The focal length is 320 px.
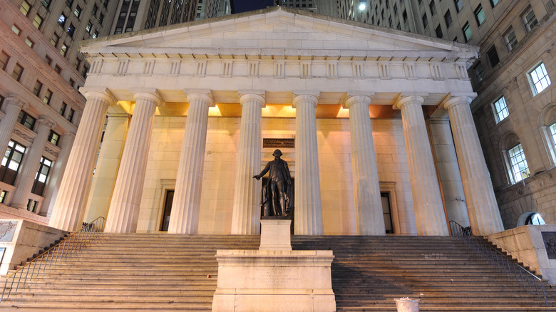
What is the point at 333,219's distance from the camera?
22.3 meters

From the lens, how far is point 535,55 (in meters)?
19.7

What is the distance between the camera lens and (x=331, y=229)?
72.3 ft

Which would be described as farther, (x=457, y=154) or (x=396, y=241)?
(x=457, y=154)

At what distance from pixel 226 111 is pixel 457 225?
18.0 metres

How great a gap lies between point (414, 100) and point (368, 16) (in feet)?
119

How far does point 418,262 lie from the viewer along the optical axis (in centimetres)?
1270

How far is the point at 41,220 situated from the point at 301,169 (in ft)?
115

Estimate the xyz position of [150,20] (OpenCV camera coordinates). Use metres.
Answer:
(-21.46, -22.78, 53.19)

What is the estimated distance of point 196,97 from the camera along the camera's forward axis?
65.6 ft

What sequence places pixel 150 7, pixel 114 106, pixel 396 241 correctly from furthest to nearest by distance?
pixel 150 7 → pixel 114 106 → pixel 396 241

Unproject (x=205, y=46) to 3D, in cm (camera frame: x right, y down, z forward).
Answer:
(-485, -734, 2127)

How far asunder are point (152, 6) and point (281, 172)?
5370cm

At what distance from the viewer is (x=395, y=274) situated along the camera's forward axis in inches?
459

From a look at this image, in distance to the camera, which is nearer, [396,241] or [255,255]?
[255,255]

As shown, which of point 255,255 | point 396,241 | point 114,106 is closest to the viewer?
point 255,255

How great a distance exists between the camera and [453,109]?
20.2 meters

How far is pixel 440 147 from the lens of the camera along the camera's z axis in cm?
2302

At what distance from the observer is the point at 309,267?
9609 millimetres

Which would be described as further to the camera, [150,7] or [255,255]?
[150,7]

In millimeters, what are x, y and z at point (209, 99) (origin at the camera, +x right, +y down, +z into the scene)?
(-4406, -3630, 20312)

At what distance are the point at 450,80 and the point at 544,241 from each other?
11894 millimetres

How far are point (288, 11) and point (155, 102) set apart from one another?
35.2 ft
